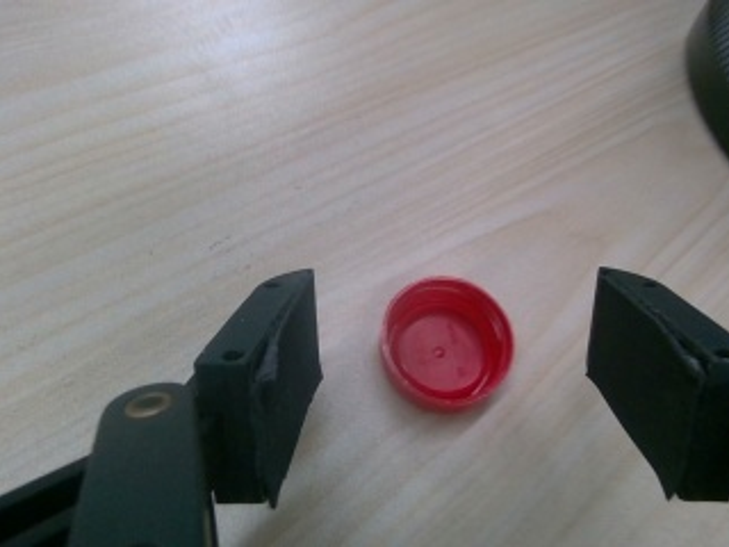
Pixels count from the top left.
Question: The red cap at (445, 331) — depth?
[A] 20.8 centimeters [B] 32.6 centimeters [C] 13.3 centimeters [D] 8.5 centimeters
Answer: [C]

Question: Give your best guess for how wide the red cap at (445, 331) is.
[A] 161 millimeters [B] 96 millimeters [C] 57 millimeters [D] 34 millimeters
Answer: [D]

